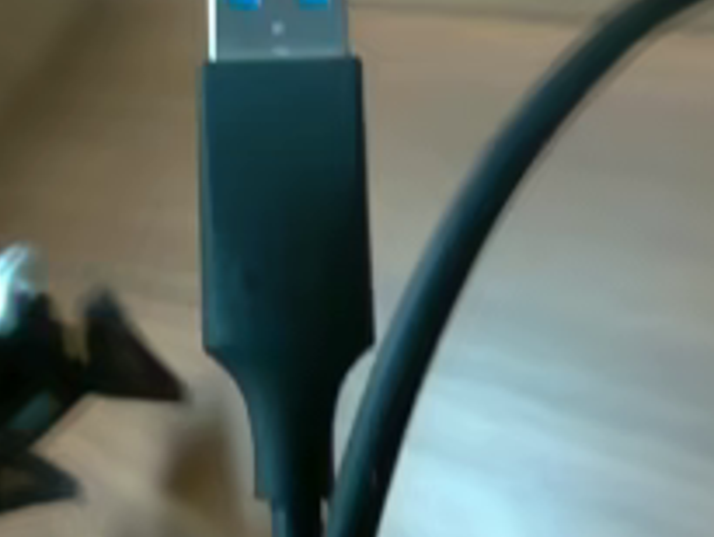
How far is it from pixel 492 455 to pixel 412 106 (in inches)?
10.44

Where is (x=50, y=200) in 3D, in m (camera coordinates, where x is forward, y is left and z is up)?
(0.919, 0.252, 0.056)

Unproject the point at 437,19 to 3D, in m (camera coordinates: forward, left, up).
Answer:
(0.777, -0.054, 0.171)

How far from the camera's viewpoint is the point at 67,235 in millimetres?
880

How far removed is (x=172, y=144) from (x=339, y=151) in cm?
78.9

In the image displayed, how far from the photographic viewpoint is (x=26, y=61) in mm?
1040

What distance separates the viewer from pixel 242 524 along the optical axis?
2.081 ft

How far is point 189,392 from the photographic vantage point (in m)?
0.71

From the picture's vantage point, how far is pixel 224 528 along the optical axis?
639 mm

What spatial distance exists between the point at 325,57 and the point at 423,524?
499 mm

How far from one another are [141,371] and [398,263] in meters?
0.17

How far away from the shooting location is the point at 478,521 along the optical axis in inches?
21.93

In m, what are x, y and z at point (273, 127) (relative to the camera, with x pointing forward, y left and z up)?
(0.097, 0.007, 0.012)

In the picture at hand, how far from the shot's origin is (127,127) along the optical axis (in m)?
0.91

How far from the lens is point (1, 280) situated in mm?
599

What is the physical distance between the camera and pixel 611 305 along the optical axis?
0.58m
